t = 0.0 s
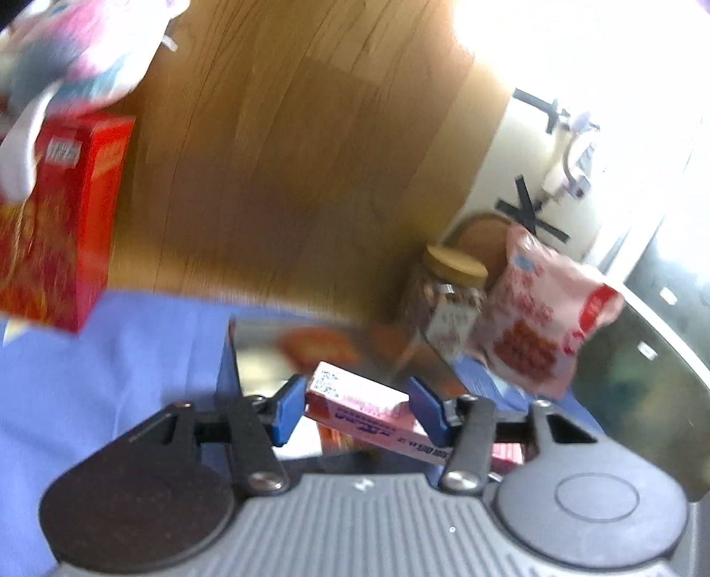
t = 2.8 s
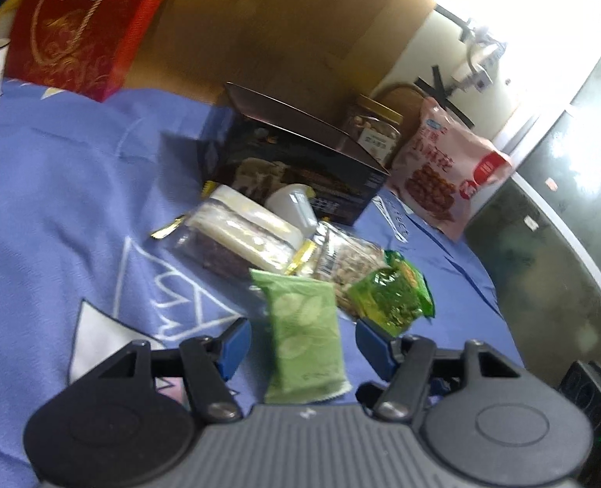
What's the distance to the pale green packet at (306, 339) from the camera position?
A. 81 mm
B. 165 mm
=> B
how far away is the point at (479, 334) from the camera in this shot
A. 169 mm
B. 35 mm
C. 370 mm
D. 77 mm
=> C
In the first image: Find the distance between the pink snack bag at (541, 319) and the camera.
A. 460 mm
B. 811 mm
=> A
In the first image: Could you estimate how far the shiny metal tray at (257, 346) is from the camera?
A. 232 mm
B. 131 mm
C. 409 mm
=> A
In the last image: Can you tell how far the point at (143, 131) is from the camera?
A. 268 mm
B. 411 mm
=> A
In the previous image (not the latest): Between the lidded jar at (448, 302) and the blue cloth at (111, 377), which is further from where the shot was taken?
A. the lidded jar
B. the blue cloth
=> A
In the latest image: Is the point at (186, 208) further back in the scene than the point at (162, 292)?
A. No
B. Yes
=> B
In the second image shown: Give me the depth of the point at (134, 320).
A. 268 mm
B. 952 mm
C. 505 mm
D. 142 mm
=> D
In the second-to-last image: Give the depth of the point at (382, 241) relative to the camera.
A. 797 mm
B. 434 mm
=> B
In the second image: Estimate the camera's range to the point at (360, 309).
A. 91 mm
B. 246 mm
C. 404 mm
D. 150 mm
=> B
